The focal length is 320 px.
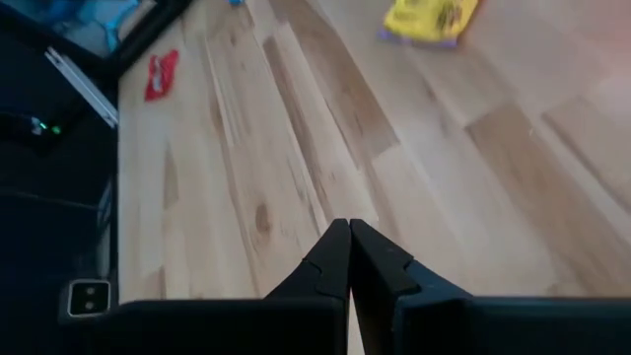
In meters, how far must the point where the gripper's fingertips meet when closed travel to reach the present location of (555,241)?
0.15

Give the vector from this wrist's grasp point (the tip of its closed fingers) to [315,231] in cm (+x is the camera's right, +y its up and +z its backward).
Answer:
(-1.6, -2.9, -17.4)

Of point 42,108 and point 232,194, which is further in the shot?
point 42,108

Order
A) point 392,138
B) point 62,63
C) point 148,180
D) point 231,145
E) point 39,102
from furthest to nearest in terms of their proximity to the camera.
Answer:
point 39,102
point 62,63
point 148,180
point 231,145
point 392,138

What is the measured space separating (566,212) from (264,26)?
0.38 m

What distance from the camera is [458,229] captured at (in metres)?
0.22

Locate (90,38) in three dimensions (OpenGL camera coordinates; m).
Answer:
(-0.436, 0.261, -0.595)

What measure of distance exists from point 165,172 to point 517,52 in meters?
0.42

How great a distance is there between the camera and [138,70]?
1.925 feet

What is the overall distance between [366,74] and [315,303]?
294 mm

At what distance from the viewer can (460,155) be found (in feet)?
0.77

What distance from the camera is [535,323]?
0.04m

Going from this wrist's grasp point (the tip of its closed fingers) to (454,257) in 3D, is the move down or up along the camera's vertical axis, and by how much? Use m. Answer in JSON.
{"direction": "down", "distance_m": 0.036}

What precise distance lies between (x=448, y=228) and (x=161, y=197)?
364mm

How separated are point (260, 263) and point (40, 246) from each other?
2269 millimetres

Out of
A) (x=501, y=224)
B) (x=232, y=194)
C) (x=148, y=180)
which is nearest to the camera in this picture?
(x=501, y=224)

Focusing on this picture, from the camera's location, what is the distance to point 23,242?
5.966 feet

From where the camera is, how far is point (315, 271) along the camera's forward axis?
0.224ft

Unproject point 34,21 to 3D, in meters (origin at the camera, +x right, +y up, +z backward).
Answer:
(-0.457, 0.248, -0.504)

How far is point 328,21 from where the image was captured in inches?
13.90

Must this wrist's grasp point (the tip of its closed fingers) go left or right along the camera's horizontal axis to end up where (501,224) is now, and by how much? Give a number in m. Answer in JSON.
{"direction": "right", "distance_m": 0.107}

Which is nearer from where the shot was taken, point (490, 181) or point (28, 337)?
point (490, 181)

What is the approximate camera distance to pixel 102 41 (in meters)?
0.62

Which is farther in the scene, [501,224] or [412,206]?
[412,206]

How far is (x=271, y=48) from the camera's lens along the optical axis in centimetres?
39.4

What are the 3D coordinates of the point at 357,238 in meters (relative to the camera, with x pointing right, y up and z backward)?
(0.010, -0.017, -0.088)

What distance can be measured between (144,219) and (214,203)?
13.8cm
